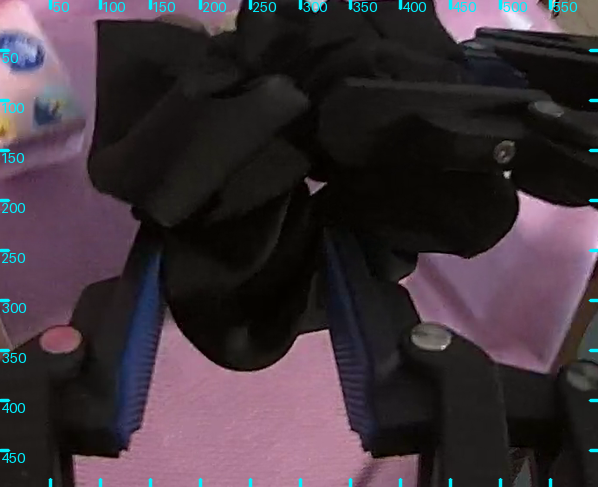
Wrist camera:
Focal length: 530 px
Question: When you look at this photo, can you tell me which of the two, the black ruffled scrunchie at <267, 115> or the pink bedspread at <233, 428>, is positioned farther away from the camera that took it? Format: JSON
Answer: {"value": "pink bedspread"}

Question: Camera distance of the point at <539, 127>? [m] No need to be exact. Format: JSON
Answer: {"value_m": 0.10}

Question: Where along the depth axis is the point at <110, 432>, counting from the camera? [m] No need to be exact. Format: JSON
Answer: {"value_m": 0.07}

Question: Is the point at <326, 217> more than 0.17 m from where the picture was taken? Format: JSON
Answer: {"value": false}

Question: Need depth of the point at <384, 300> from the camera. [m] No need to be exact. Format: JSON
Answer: {"value_m": 0.09}

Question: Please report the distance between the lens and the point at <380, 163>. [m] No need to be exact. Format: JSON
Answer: {"value_m": 0.10}

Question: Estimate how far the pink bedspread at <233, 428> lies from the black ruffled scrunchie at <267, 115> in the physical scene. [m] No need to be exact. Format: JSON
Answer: {"value_m": 0.10}

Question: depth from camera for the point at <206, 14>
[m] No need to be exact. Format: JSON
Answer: {"value_m": 0.20}

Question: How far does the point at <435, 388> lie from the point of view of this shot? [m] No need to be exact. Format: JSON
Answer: {"value_m": 0.07}

